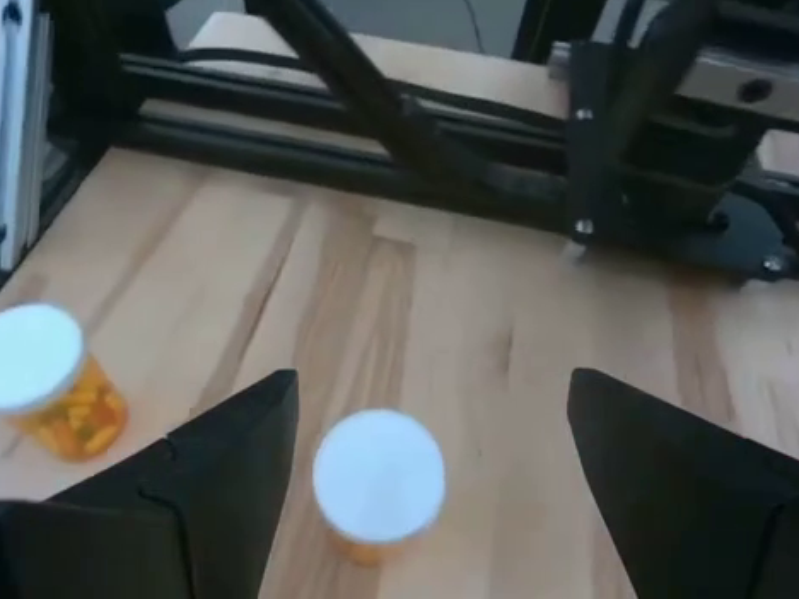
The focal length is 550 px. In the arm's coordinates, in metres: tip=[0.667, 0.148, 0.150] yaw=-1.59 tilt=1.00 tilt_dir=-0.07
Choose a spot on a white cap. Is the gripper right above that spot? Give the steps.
White cap: pixel (378, 468)
Going straight down, the gripper lands at: (395, 512)
Offset right in the image ~ -0.005 m
Offset up in the image ~ 0.015 m
Image right, in the arm's axes = (cos(yaw), sin(yaw)) = (cos(-1.59), sin(-1.59)) = (-0.019, -1.000)
Image up, in the arm's axes = (-sin(yaw), cos(yaw)) = (1.000, -0.019)
Move = offset right * image right + offset up * image up = -0.005 * (-0.019, -1.000) + 0.015 * (1.000, -0.019) = (0.015, 0.005) m
New position = tip + move = (0.667, 0.148) + (0.015, 0.005) = (0.682, 0.153) m
Distance to move = sqrt(0.015**2 + 0.005**2) = 0.016 m
Lined up (within 0.02 m)? 0.016 < 0.02, so yes
